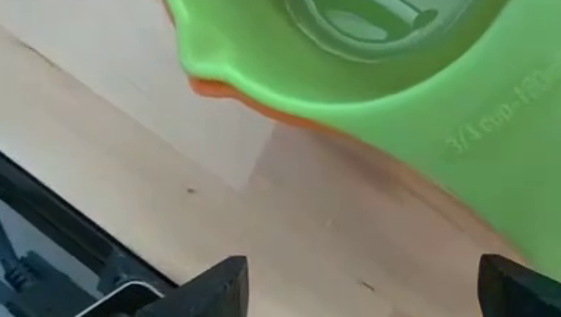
1. Seen from the camera, which is farther off, the point at <330, 94> or the point at <41, 265>?
The point at <41, 265>.
2. I need to know: is the point at <42, 96> nearer the camera than the point at <376, 171> is? (Y/N)
N.
3. Estimate how far from the lens the point at <224, 110> is.
17.0 cm.
4. distance camera the point at <382, 206>
15.3 cm.
5. Tell me the distance between the camera and the point at <327, 301>.
16.8 cm.
6. Can you estimate how far the point at <42, 96> is from the point at <376, 171>?
14.1 cm.
